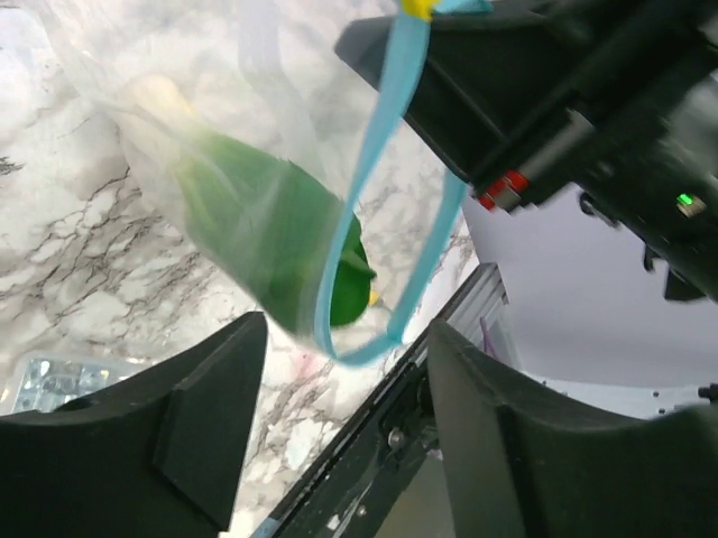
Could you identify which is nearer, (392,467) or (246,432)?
(246,432)

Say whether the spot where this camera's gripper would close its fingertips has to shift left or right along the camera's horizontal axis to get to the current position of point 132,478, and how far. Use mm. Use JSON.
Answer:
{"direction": "left", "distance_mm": 28}

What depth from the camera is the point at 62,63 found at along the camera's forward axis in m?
0.33

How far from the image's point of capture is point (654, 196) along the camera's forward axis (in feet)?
0.53

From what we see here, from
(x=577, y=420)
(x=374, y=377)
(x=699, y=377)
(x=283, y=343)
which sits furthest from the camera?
(x=699, y=377)

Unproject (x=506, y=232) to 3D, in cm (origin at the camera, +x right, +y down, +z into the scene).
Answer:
(25.7, -7.4, 78.0)

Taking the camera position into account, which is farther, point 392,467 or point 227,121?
point 392,467

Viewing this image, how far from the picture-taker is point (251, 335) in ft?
0.43

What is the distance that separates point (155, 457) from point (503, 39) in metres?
0.17

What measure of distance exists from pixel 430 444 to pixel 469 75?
0.58 m

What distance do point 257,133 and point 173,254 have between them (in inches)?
6.22

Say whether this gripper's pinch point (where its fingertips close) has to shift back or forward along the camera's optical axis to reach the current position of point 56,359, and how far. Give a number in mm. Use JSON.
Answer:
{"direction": "forward", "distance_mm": 162}

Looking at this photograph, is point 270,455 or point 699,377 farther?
point 699,377

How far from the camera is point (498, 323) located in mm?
831

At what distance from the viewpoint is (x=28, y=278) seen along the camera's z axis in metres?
0.30

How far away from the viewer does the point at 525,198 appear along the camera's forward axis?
0.17 meters

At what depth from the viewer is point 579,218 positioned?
69.2 centimetres

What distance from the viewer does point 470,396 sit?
0.09m

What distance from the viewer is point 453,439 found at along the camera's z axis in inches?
4.18

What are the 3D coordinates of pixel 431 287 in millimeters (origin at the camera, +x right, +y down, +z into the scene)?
(106, 20, 676)

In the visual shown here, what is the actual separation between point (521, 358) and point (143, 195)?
0.78 m

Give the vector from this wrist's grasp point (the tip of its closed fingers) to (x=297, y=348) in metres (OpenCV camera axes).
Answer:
(-0.064, 0.062, 0.330)

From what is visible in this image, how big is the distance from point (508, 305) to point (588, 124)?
0.75 meters

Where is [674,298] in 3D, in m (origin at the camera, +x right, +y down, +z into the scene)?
(0.152, 0.012, 0.211)

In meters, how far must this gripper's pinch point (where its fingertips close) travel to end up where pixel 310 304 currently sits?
0.05

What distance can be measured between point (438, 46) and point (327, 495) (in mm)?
481

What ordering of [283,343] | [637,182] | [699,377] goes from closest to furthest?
[637,182] < [283,343] < [699,377]
